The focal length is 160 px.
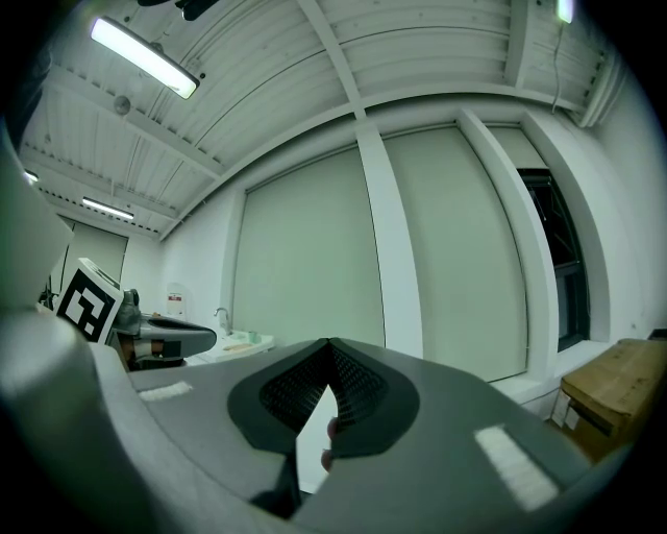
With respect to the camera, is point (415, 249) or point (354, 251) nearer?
point (415, 249)

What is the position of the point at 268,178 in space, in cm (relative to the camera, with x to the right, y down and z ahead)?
(-74.5, -100.2, 166.8)

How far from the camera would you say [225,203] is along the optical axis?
172.9 centimetres

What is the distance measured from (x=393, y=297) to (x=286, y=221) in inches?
44.92

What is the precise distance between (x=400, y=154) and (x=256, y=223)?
155.7 centimetres

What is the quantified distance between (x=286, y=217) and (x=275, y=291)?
0.70 meters

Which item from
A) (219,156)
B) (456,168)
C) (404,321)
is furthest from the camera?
(219,156)

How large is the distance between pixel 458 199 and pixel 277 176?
5.748ft

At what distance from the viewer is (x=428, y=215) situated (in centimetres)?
95.1

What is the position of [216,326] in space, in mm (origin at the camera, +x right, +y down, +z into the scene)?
(-1183, 653, 1351)

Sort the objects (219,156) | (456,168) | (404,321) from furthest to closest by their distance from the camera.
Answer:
(219,156)
(456,168)
(404,321)

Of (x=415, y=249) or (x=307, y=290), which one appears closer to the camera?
(x=415, y=249)

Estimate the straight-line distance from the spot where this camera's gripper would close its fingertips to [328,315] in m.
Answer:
1.03

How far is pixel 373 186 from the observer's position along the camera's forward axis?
3.341ft

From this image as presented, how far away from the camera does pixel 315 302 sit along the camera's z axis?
1153 mm

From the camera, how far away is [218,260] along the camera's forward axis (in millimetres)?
1538

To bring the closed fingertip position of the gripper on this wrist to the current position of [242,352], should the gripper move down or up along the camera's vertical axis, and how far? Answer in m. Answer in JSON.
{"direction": "down", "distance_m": 0.479}

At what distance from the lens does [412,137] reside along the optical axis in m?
1.10

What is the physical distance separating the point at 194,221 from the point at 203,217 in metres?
0.40

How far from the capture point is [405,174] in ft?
3.49

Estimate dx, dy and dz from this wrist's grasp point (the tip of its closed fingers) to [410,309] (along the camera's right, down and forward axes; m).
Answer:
(0.427, 0.191, 0.668)

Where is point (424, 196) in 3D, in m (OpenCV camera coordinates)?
(0.664, -0.477, 0.981)

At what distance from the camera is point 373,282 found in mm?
1019

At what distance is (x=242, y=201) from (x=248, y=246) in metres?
0.67

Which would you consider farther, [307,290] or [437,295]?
[307,290]

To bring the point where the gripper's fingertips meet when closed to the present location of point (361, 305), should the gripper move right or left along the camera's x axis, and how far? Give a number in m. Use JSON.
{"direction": "right", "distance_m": 0.205}

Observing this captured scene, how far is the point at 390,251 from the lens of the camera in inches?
34.89
